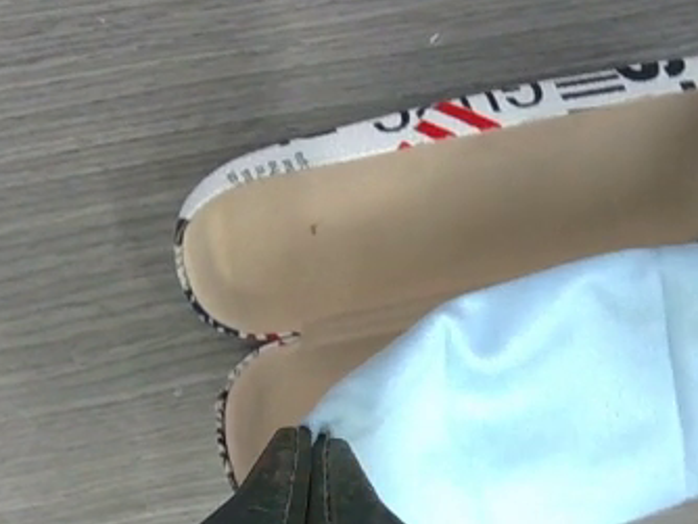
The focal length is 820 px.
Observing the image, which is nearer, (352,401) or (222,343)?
(352,401)

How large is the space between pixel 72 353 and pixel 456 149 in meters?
0.116

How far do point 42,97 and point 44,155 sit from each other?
1.5 centimetres

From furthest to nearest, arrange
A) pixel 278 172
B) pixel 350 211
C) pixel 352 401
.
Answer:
pixel 350 211 > pixel 278 172 > pixel 352 401

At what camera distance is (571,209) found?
0.230 metres

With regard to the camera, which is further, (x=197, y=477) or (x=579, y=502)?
(x=197, y=477)

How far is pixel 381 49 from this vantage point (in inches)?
8.97

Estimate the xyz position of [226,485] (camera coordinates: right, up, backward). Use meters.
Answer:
(-0.035, -0.064, -0.228)

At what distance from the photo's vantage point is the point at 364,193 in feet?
0.698

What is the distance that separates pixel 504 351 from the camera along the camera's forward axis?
0.165m

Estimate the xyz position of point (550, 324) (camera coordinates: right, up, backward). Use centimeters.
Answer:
(4.1, -1.3, -16.8)

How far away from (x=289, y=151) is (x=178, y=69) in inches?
2.35

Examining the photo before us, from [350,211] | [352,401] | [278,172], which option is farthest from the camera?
[350,211]

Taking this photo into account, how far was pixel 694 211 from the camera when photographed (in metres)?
0.233

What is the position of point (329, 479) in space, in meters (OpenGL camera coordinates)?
(-0.003, -0.031, -0.115)

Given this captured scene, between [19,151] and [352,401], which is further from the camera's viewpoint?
[19,151]

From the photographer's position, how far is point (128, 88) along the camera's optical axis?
21.9cm

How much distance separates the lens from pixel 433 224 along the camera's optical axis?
223 mm

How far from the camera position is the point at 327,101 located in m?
0.226

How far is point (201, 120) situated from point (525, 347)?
10.8cm

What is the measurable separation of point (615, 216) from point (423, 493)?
0.108 metres

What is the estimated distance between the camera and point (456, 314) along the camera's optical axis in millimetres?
165
